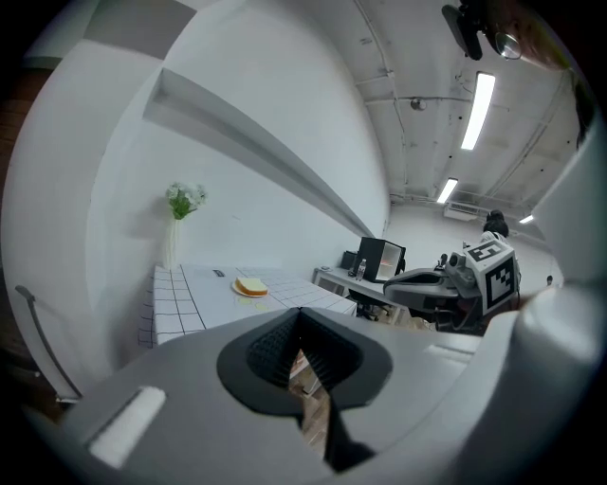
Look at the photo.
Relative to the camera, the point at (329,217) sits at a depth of one hundred forty-seven centimetres.
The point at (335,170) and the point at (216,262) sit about one hundred ten centimetres from each other.
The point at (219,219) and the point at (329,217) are one hundred eight centimetres apart.
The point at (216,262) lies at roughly sixty-eight centimetres from the camera.
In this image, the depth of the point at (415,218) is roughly three hundred seventy-eight centimetres.
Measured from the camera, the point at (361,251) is one hundred fifty-six centimetres away.
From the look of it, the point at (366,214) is two hundred two centimetres from the camera.
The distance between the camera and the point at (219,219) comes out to sixty-six centimetres.
